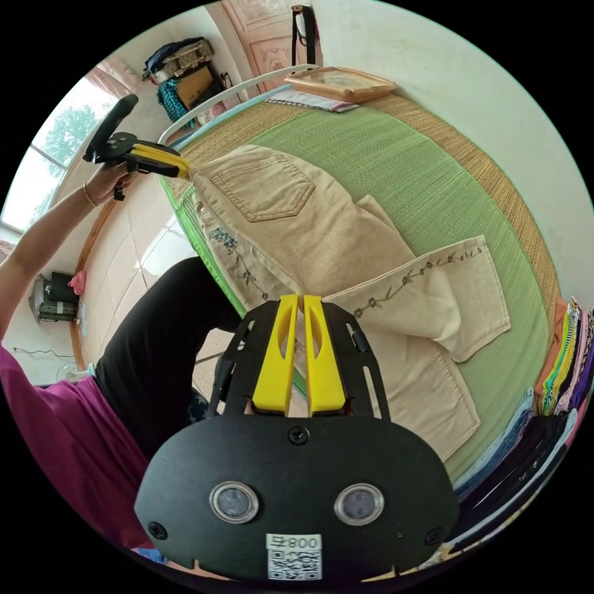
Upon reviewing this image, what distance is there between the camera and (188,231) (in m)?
0.303

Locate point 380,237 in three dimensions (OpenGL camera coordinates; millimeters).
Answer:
(122, 100, -237)

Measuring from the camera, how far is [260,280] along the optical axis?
0.883 ft

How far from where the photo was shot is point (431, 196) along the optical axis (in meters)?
0.254

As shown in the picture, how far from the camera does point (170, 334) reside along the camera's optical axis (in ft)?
0.812

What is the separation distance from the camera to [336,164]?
11.05 inches

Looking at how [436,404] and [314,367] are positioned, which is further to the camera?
[436,404]

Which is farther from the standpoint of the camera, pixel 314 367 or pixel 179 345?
pixel 179 345

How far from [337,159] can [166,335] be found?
465 mm

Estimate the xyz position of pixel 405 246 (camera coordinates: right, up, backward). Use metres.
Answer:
(0.166, 0.090, -0.238)

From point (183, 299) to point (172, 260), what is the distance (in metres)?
1.020

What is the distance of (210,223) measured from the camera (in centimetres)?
28.9

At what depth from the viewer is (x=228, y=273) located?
268 millimetres

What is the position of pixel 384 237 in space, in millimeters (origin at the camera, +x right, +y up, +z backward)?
(128, 101, -238)

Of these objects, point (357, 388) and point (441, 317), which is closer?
point (357, 388)

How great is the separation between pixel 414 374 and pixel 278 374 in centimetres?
26.6

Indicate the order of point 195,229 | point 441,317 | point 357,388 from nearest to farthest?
point 357,388 → point 441,317 → point 195,229

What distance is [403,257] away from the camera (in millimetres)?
236

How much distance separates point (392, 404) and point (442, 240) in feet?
0.974

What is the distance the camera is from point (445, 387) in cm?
21.9

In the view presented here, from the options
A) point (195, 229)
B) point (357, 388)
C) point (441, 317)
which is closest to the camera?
point (357, 388)

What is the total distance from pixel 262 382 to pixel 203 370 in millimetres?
1083
